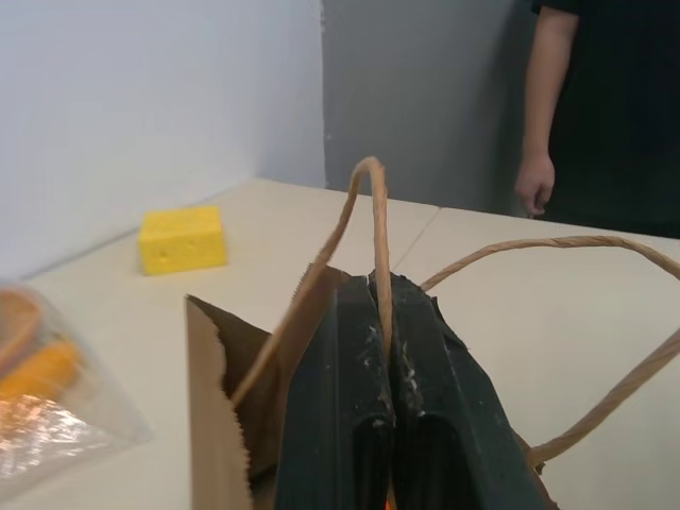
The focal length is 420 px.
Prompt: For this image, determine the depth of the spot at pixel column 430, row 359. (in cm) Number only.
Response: 6.4

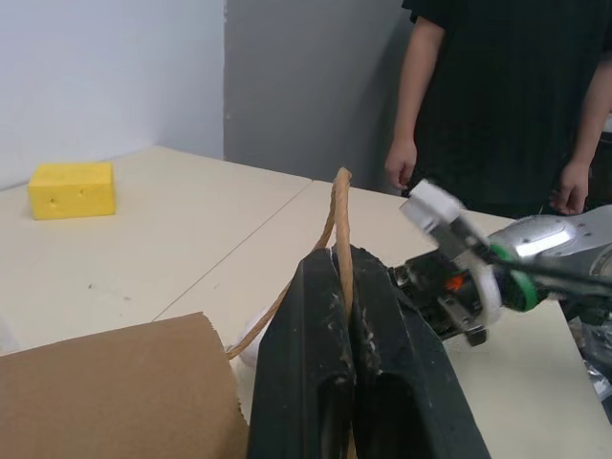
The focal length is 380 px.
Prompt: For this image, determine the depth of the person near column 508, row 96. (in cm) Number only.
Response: 85.5

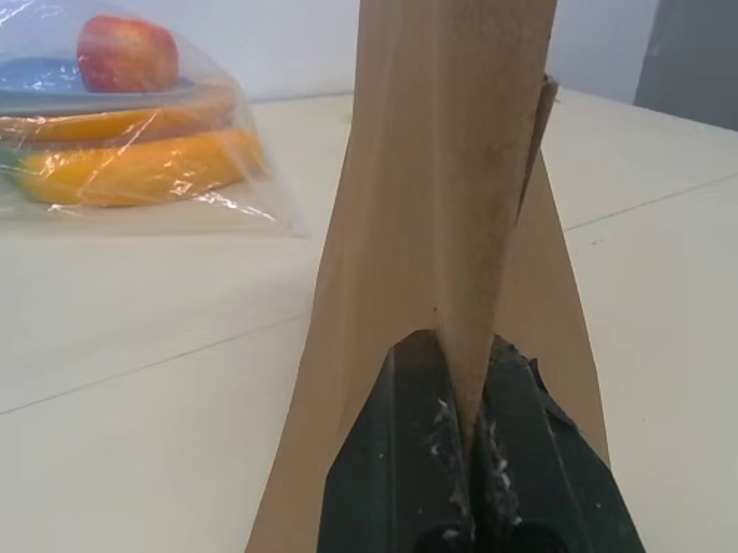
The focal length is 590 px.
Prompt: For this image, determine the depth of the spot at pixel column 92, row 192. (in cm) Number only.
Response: 37.1

